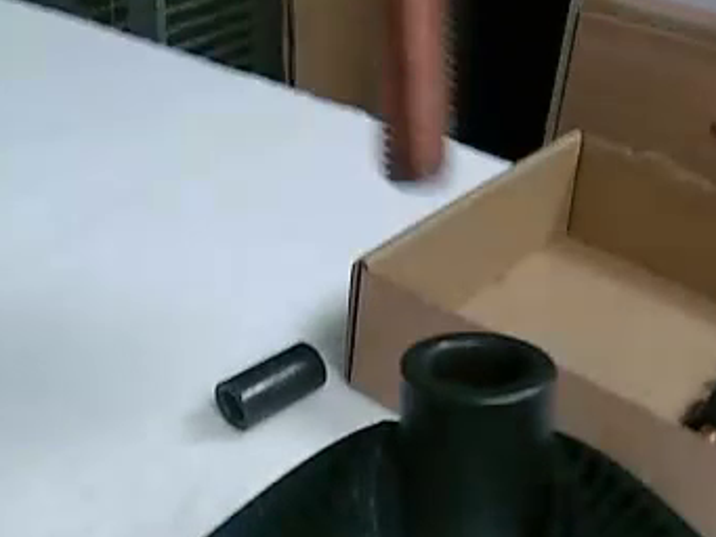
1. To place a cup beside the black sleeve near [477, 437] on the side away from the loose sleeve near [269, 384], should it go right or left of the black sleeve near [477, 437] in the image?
Right
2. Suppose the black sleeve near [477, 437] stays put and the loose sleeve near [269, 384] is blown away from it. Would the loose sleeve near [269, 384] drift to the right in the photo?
No
